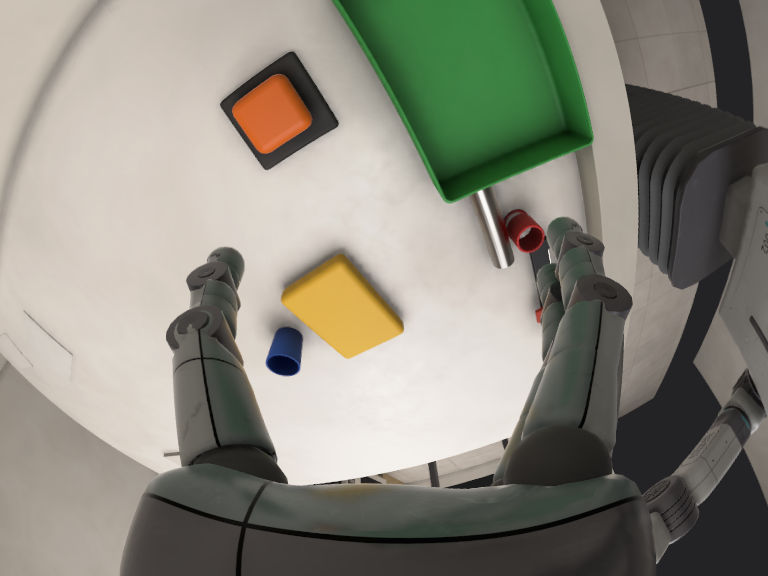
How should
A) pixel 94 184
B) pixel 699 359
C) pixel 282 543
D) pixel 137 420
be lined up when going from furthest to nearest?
1. pixel 699 359
2. pixel 137 420
3. pixel 94 184
4. pixel 282 543

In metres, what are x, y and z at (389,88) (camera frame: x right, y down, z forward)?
(0.004, -0.155, 0.206)

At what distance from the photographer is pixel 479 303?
1.358ft

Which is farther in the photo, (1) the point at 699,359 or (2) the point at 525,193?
(1) the point at 699,359

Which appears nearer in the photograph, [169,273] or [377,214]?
[377,214]

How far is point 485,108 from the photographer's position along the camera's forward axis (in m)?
0.256

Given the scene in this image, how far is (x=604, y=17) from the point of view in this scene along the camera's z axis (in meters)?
0.156

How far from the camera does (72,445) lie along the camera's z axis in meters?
1.005

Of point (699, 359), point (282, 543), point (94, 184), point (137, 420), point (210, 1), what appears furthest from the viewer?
point (699, 359)

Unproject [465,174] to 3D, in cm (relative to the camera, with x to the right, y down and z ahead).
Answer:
(8.4, -11.7, 29.6)

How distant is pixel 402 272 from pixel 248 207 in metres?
0.196

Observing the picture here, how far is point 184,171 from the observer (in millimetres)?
274

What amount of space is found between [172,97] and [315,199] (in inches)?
7.81

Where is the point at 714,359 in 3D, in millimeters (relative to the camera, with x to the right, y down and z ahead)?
(3869, 837, 2053)

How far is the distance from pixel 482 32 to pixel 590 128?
136mm

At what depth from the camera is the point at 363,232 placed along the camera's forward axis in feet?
1.113

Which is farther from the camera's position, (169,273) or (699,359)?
(699,359)

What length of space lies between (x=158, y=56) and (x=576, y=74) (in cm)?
40.3

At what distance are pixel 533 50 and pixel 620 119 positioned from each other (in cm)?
11.5

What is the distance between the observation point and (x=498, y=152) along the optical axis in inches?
11.21

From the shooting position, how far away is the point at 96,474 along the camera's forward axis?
106.3 centimetres

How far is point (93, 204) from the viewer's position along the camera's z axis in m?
0.274

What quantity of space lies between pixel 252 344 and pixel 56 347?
1.963ft
